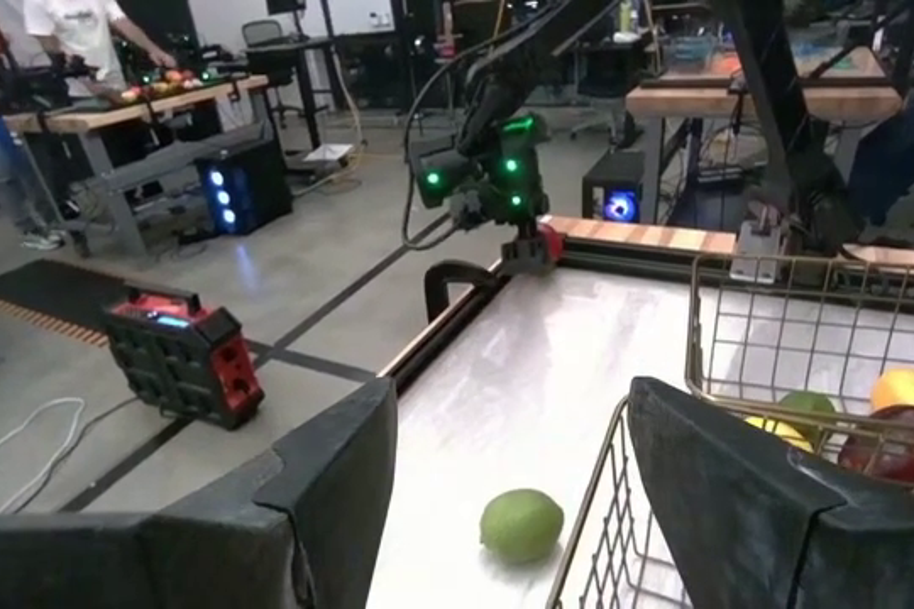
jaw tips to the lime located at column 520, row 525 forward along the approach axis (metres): 0.211
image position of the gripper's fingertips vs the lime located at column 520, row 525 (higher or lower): higher
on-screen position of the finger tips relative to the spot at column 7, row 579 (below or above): above
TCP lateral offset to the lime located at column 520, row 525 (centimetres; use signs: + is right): 3.0
